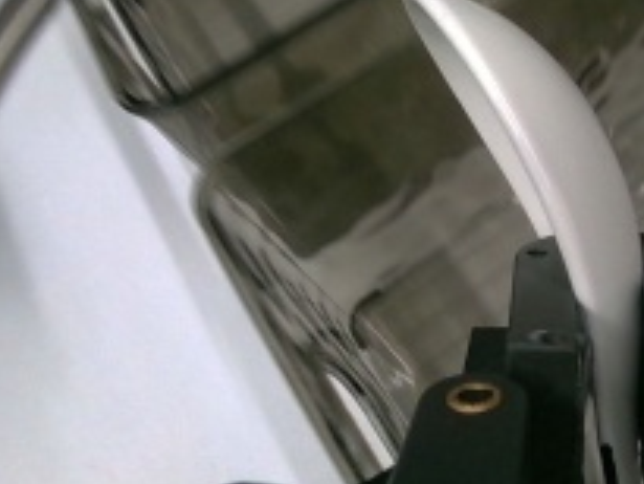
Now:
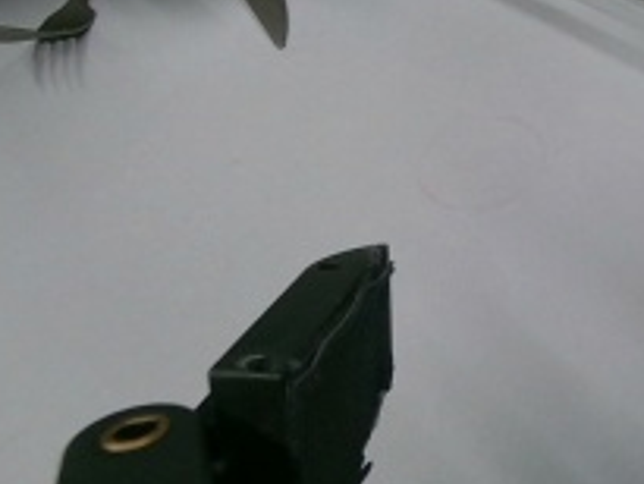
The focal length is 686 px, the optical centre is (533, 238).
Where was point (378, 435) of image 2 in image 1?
out of view
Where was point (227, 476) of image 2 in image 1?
on the gripper
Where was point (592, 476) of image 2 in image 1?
out of view
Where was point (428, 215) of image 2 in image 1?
out of view
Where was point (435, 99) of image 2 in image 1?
out of view
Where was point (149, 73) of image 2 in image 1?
out of view
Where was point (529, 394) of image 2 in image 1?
out of view
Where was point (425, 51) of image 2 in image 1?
out of view
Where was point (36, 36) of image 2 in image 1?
out of view
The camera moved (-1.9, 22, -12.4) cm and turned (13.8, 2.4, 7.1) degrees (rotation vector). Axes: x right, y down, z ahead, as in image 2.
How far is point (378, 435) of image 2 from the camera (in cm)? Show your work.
Match in image 1: out of view, so can't triangulate
Depth ≈ 15.8 cm
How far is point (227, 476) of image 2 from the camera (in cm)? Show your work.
Match in image 1: it moves with the camera, so can't triangulate
Depth ≈ 6.7 cm
